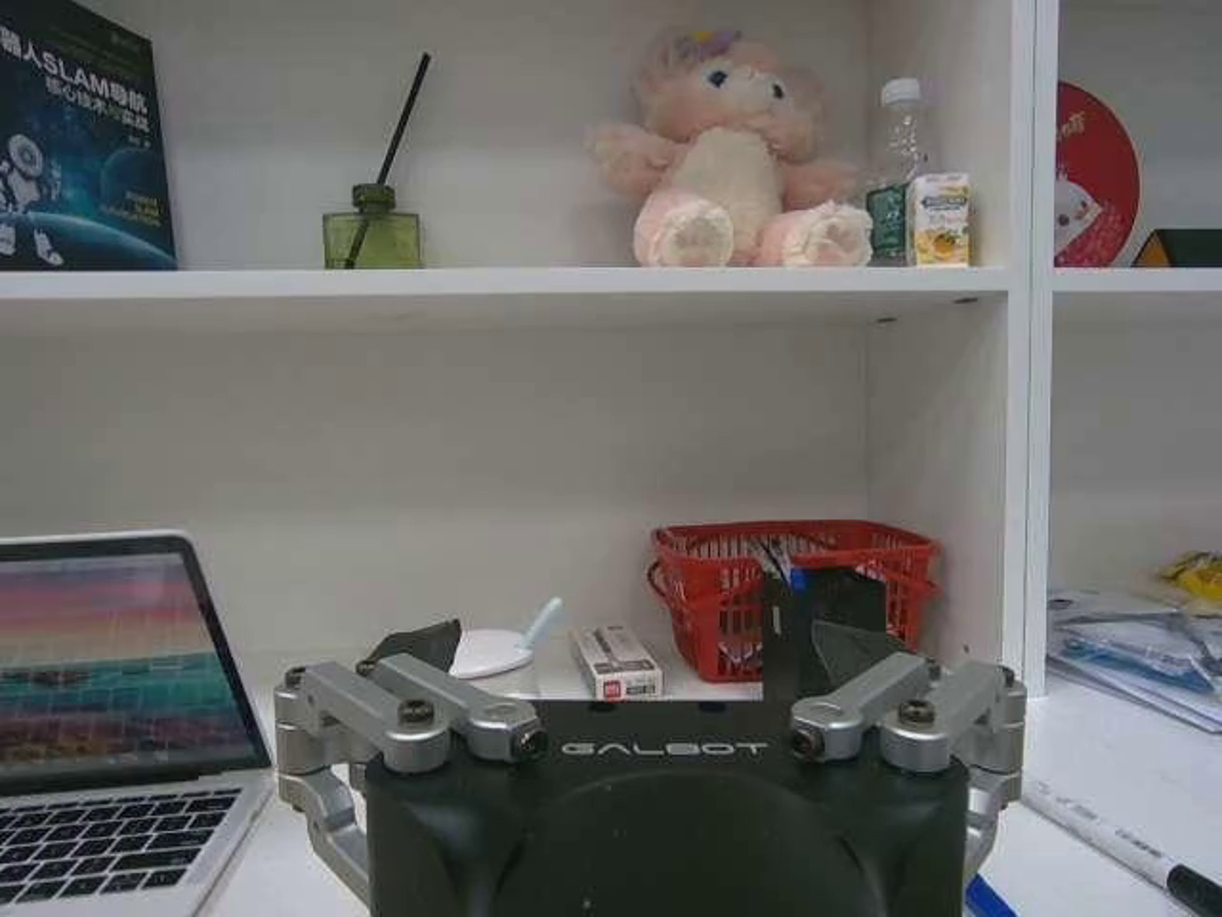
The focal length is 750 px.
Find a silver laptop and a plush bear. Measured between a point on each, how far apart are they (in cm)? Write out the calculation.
Silver laptop: at (134, 753), depth ≈ 46.8 cm
Plush bear: at (728, 176), depth ≈ 65.7 cm
Gap across the image ≈ 59.7 cm
Depth gap = 65.7 - 46.8 = 18.9 cm
Total distance = √(gap across the image² + depth gap²) = √(59.7² + 18.9²) = 62.6 cm
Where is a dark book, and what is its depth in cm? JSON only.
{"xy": [83, 153], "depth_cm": 62.3}
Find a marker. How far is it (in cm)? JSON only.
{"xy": [1114, 841], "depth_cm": 38.8}
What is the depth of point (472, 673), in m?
0.43
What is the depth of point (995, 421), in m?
0.60
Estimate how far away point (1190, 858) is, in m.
0.39
